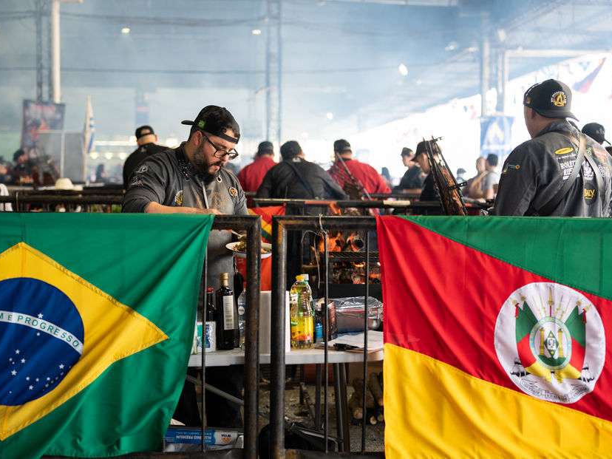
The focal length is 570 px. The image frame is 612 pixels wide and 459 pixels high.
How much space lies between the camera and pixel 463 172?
16479 mm

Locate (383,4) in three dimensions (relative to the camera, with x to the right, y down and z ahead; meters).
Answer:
(2.75, -8.02, 20.22)

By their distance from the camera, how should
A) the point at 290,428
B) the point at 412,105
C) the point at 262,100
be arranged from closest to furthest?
the point at 290,428, the point at 262,100, the point at 412,105

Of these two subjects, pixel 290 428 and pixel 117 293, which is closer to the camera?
pixel 117 293

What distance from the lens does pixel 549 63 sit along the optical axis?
1806 cm

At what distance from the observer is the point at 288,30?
20.3 m

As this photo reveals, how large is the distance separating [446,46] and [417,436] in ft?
64.2

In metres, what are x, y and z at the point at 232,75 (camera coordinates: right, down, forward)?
(-2.72, -5.72, 21.15)

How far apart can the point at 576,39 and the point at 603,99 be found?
3.88 metres

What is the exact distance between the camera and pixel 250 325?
232cm

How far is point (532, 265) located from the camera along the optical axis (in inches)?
90.1

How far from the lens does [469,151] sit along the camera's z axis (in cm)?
1833

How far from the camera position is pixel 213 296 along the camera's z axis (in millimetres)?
2724

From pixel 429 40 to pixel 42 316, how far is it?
64.8ft

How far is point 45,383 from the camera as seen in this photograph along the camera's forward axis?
2.22m

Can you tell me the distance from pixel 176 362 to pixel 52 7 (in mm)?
15163

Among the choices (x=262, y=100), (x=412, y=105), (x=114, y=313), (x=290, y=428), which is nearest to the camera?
(x=114, y=313)

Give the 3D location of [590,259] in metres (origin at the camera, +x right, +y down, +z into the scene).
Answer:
(1.15, 0.12, 2.28)

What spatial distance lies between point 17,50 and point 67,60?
5.49 feet

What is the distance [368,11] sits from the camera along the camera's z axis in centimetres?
2026

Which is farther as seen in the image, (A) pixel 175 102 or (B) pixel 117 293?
(A) pixel 175 102

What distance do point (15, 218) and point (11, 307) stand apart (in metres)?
0.35
